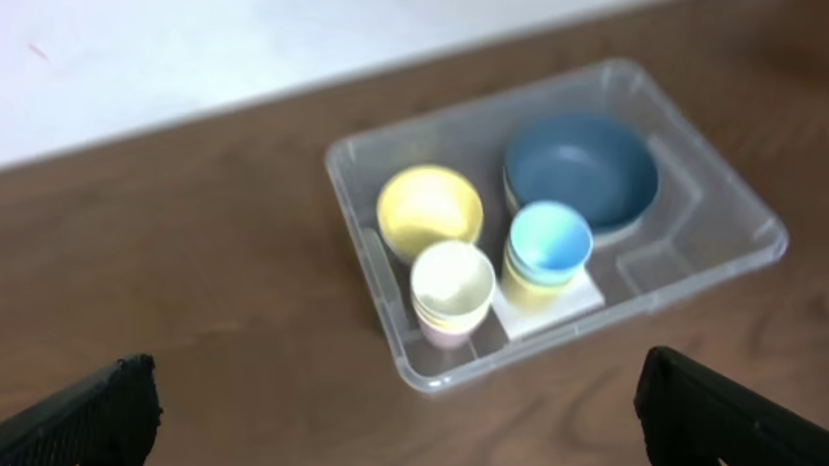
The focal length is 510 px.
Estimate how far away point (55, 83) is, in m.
0.658
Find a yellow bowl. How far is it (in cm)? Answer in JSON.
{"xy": [430, 207], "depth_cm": 63.5}
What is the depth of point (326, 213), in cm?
68.1
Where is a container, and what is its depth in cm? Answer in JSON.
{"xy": [710, 235], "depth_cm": 57.4}
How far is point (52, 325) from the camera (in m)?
0.607
